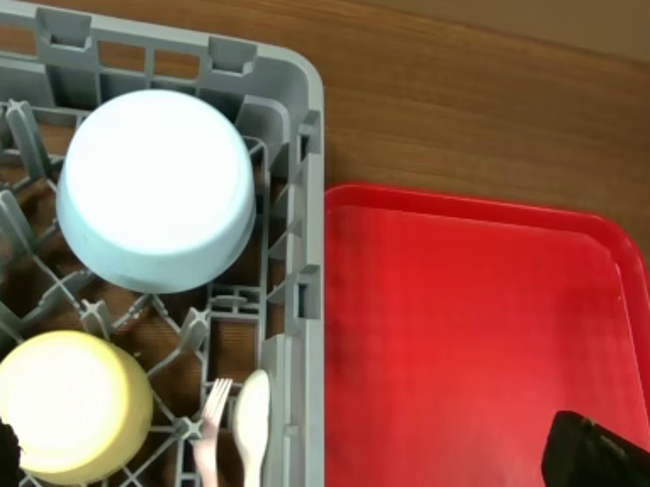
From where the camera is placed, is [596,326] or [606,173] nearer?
[596,326]

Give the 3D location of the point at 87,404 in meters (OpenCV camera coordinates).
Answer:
(-0.098, 0.066, 0.218)

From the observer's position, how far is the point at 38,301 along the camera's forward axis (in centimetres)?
32.4

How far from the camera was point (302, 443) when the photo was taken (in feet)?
0.852

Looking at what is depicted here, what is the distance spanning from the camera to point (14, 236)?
11.59 inches

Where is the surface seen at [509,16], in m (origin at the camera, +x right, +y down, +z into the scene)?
(0.166, -0.206, 0.512)

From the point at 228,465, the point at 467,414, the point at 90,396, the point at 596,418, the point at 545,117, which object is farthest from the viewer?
the point at 545,117

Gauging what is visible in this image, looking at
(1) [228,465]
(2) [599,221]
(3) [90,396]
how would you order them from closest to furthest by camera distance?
(3) [90,396], (1) [228,465], (2) [599,221]

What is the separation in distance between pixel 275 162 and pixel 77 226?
0.475ft

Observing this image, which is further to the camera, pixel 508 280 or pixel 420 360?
pixel 508 280

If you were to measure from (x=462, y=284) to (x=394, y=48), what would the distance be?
213 millimetres

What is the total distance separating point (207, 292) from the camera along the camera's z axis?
0.348 m

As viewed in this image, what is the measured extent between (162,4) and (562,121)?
363mm

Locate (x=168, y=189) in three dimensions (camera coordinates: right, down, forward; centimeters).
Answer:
(-8.2, -2.8, 28.1)

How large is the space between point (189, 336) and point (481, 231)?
249 millimetres

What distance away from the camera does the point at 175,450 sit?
32.1 centimetres

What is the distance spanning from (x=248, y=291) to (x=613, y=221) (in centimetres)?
33.3

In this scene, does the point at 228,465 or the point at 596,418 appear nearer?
the point at 228,465

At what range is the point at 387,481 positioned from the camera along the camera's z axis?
0.360 metres

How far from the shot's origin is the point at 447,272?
0.424 meters

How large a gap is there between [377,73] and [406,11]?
7.8cm

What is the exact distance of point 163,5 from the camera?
42.5cm

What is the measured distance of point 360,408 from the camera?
1.212 feet
